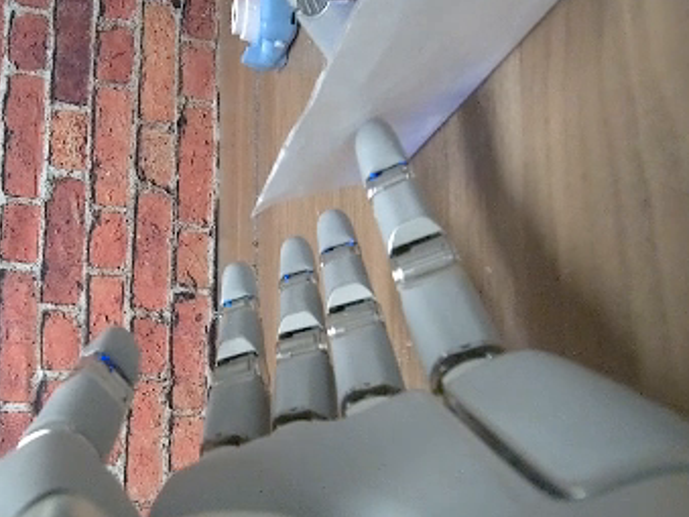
pixel (472, 452) further from lens than pixel (23, 224)
Answer yes or no.
=> no
Depth reading at pixel (246, 106)?
=> Somewhere near 22.3 inches.
How much distance separates the camera from pixel (452, 117)?
=> That's 8.1 inches.
Estimate depth: pixel (220, 78).
=> 30.3 inches or so.
Range to pixel (387, 76)?
=> 6.2 inches or so.
Give the 3D distance separating pixel (246, 106) and pixel (472, 452).
=> Best guess: 21.8 inches.
